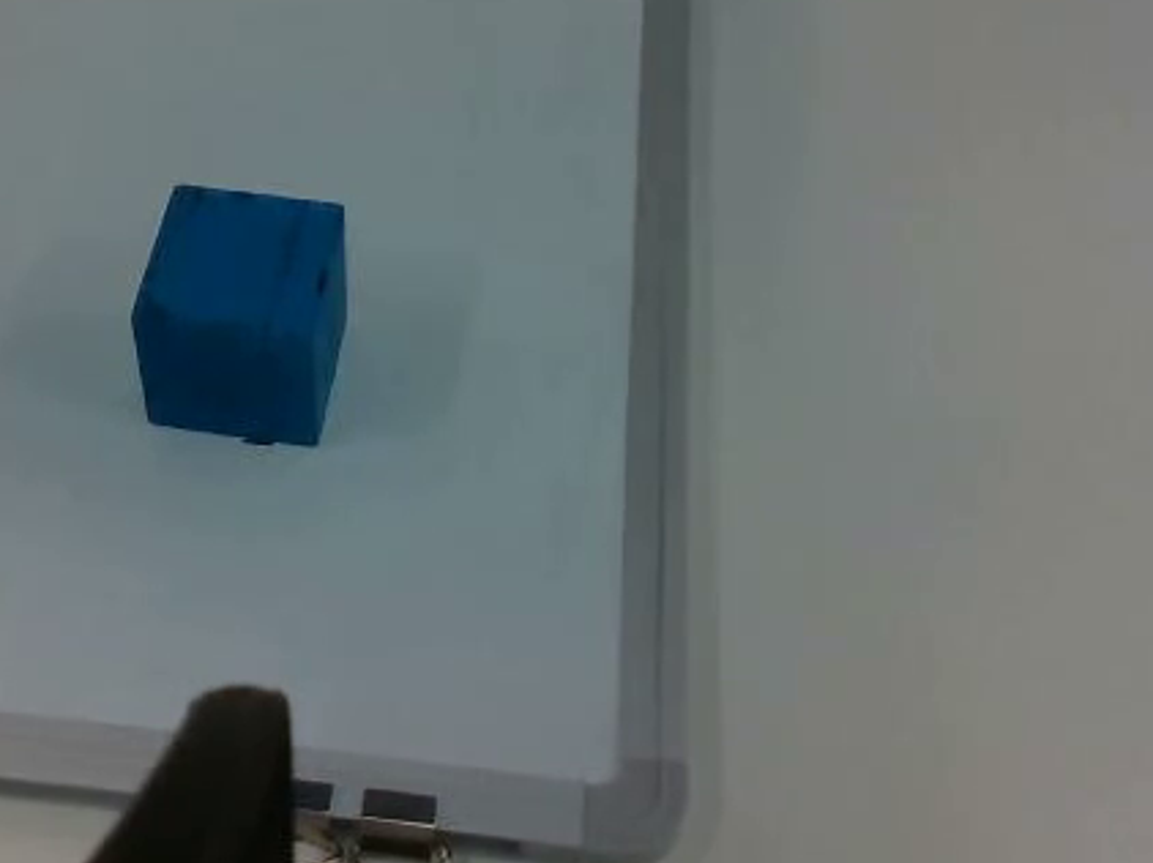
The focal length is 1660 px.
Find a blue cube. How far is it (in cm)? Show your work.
Pixel: (241, 301)
Opposite edges: (224, 433), (255, 194)
Size in pixels = sqrt((255 - 224)^2 + (433 - 194)^2) = 241 px
Physical size: about 6.7 cm
Distance = focal length * physical size / size in pixels = 1660 * 6.7 / 241 = 46.1 cm
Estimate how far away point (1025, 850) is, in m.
0.396
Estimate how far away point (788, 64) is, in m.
0.579
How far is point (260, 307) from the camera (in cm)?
43.2
